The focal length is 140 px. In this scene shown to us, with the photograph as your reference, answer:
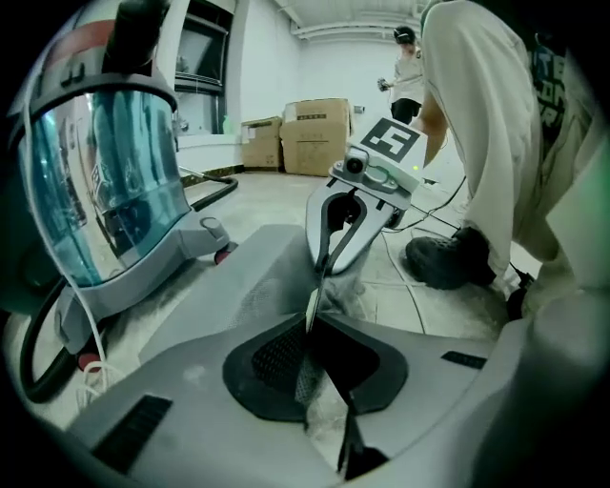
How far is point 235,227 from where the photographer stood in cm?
39.6

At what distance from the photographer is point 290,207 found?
52.8 cm

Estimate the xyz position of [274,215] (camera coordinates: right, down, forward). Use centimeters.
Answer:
(-10.7, -9.3, 46.3)

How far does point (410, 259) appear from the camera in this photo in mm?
254

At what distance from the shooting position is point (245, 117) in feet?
3.96

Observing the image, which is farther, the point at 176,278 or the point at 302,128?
the point at 302,128

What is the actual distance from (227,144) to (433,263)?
177.2 centimetres

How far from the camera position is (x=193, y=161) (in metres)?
0.93

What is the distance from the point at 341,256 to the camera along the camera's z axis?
137mm

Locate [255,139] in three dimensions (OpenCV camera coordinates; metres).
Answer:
(-0.509, -1.032, 1.197)

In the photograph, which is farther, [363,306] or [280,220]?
[280,220]

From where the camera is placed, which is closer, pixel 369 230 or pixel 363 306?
pixel 369 230

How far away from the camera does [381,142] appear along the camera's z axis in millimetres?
129

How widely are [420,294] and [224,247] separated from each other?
0.36 m

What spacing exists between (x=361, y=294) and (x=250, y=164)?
5.441 feet

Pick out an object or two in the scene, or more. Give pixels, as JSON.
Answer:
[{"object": "bag", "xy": [238, 285]}]

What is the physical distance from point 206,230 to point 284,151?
4.197 ft

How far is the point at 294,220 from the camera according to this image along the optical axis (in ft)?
1.42
